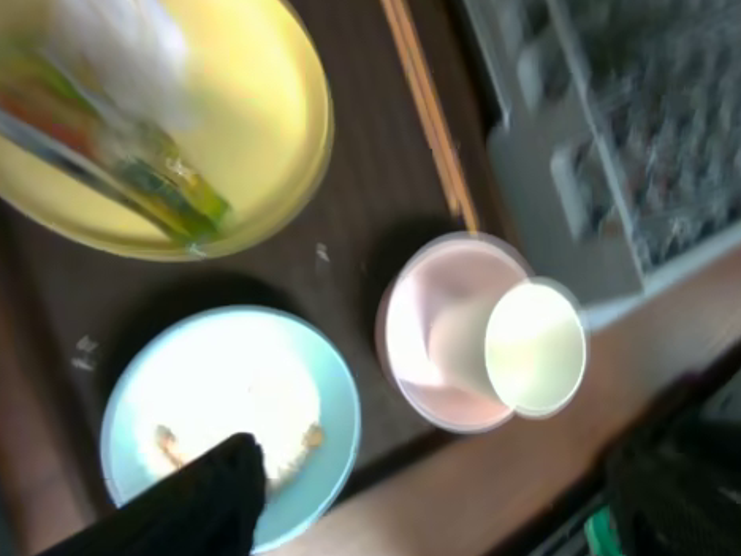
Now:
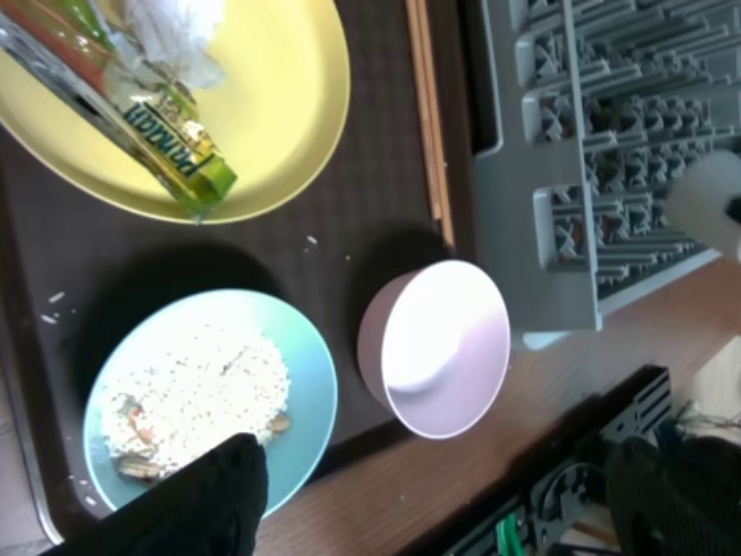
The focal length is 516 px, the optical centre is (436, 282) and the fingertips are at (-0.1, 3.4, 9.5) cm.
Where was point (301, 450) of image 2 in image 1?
[334, 462]
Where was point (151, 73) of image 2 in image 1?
[133, 127]
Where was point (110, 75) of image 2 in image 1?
[96, 138]
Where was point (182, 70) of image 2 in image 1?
[158, 116]
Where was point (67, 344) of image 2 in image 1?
[97, 382]
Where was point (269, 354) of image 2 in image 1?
[296, 370]
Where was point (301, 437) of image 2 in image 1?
[334, 449]
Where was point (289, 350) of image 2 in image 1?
[315, 366]
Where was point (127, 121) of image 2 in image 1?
[118, 176]
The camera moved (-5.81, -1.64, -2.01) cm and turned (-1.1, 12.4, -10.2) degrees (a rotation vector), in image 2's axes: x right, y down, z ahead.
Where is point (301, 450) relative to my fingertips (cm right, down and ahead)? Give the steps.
In image 1: (334, 462)
Lens distortion: small
Corrected for the turn = (334, 462) rotated by (1.1, -12.4, 10.2) degrees = (180, 432)
Disparity in x = 180 − 301 = -121 px
Pixels from centre = 180 − 436 = -256 px
Depth = (focal length × move right − pixels from centre × move ahead) / disparity = (516 × (-5.81) − (-256) × (-2.01)) / (-121) = (-2997.96 − 514.56) / (-121) = -3512.52 / (-121) = 29.0 cm
Right of the camera = (x − centre x) × depth / focal length = (301 − 436) × 29.0 / 516 = -7.6 cm
Down from the camera = (y − centre y) × depth / focal length = (450 − 282) × 29.0 / 516 = 9.4 cm
Offset = (right, down, depth) − fingertips = (-7.6, 9.4, 29.0) − (-0.1, 3.4, 9.5) = (-7.5, 6.0, 19.5) cm
Between the fingers? no
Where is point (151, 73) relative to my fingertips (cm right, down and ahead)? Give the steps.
In image 1: (133, 127)
Lens distortion: small
Corrected for the turn = (133, 127) rotated by (1.1, -12.4, 10.2) degrees = (-3, 18)
Disparity in x = -3 − 151 = -154 px
Pixels from centre = -3 − 436 = -439 px
Depth = (focal length × move right − pixels from centre × move ahead) / disparity = (516 × (-5.81) − (-439) × (-2.01)) / (-154) = (-2997.96 − 882.39) / (-154) = -3880.35 / (-154) = 25.2 cm
Right of the camera ≈ -14.1 cm
Down from the camera ≈ -10.3 cm
Offset = (right, down, depth) − fingertips = (-14.1, -10.3, 25.2) − (-0.1, 3.4, 9.5) = (-14.0, -13.7, 15.7) cm
Between the fingers? no
